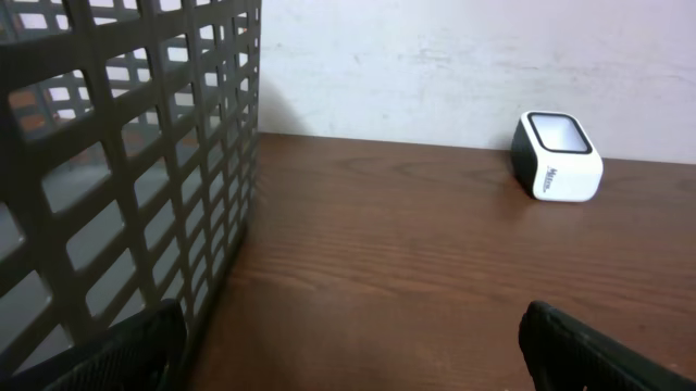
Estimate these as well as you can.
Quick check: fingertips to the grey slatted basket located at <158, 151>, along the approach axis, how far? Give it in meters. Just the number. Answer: 0.075
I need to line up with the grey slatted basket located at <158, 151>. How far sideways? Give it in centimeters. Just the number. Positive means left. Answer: 8.3
